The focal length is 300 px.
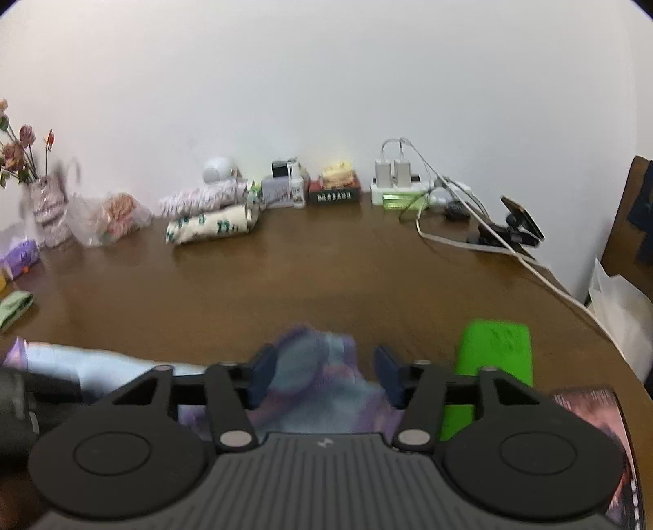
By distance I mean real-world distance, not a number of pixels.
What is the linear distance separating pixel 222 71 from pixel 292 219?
0.423 m

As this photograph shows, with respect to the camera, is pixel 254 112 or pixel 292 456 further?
pixel 254 112

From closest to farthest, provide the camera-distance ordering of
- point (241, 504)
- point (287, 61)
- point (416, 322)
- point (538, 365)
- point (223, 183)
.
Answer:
point (241, 504) → point (538, 365) → point (416, 322) → point (223, 183) → point (287, 61)

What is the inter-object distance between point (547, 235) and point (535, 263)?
0.545 metres

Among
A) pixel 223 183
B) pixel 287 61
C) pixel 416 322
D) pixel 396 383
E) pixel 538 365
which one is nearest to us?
pixel 396 383

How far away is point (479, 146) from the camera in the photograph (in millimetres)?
634

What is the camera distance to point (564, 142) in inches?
23.15

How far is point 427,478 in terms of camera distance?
0.043 meters

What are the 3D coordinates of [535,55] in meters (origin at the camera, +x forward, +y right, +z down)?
(0.484, 0.534, -0.570)

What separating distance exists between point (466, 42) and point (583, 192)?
1.808ft

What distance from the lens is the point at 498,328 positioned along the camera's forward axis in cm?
20.7

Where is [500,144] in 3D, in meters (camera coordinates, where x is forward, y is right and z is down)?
(0.624, 0.433, -0.333)

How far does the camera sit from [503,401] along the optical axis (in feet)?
0.229

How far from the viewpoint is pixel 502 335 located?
0.200 m

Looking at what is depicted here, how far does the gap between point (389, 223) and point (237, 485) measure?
0.497 meters

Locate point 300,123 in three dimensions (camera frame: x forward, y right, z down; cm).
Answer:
(64.4, -6.4, -35.7)

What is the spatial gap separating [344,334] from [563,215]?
83.5 cm

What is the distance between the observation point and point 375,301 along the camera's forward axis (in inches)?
12.28

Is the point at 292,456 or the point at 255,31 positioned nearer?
the point at 292,456

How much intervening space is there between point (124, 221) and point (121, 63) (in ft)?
1.515

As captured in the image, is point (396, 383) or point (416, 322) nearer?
point (396, 383)

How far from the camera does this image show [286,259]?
41.8cm

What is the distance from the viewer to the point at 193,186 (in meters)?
0.721
